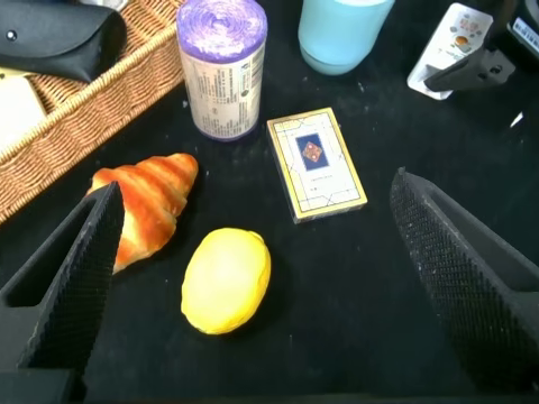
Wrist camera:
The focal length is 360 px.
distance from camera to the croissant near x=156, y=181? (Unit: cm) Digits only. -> 29.4
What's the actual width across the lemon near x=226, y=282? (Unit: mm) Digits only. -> 57
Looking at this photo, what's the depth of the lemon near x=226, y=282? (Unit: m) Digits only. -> 0.247
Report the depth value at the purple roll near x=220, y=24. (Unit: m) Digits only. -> 0.246
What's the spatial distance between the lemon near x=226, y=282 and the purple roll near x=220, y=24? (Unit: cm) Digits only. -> 17.6
